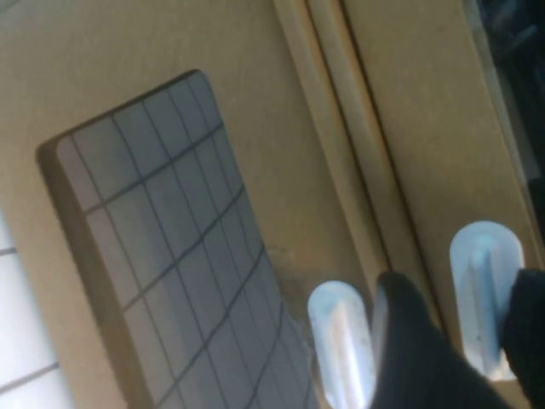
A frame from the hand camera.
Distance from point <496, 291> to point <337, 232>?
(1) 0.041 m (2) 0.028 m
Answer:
(1) 0.041 m
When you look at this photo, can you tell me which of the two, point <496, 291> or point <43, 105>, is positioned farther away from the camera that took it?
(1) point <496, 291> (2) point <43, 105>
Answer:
(2) point <43, 105>
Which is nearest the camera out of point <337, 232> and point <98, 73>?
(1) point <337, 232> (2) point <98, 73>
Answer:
(1) point <337, 232>
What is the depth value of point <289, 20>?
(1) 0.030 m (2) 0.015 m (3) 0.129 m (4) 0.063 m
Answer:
(3) 0.129 m
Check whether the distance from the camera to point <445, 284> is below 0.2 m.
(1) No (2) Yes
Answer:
(2) Yes
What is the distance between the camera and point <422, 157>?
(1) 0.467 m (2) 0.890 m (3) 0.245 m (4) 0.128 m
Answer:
(4) 0.128 m
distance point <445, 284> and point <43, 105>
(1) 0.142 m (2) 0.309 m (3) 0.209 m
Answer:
(1) 0.142 m
